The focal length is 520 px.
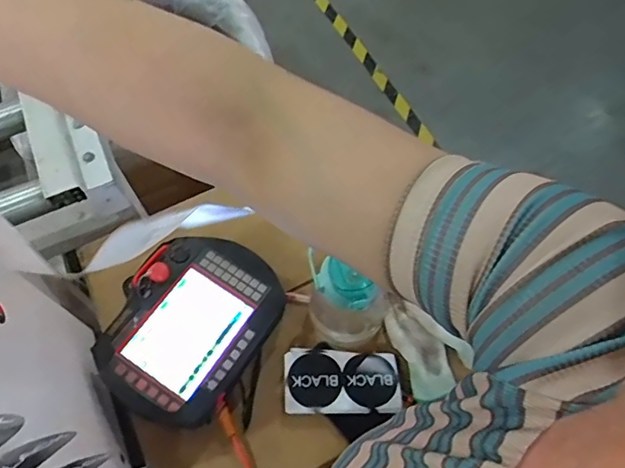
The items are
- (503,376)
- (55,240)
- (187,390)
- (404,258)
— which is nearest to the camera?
(503,376)

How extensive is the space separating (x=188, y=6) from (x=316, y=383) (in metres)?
1.069

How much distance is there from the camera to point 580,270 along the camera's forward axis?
0.192m

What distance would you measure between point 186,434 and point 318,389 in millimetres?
209

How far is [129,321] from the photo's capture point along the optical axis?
768 millimetres

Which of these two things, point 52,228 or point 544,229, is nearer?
point 544,229

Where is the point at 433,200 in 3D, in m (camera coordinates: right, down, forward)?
(0.052, -0.014, 0.223)

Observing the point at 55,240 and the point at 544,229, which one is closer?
the point at 544,229

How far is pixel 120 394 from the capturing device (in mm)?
729

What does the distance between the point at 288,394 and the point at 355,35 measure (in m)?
1.586

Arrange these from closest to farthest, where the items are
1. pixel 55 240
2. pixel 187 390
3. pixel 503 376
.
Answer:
pixel 503 376
pixel 187 390
pixel 55 240

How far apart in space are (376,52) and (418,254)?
1.932 m

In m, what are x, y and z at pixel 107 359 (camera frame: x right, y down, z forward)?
(-0.294, 0.180, 0.740)

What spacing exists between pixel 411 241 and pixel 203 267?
631 millimetres

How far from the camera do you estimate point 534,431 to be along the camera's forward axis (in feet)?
0.694

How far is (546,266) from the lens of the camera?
0.196 meters

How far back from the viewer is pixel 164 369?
2.474ft

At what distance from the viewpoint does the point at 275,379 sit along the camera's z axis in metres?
0.804

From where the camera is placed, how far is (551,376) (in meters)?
0.193

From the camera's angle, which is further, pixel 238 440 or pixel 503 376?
pixel 238 440

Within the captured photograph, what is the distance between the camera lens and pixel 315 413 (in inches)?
30.14

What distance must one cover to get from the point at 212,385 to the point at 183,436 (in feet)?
0.344

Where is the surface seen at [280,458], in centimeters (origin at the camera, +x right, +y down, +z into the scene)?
(-4.7, 32.7, 75.3)
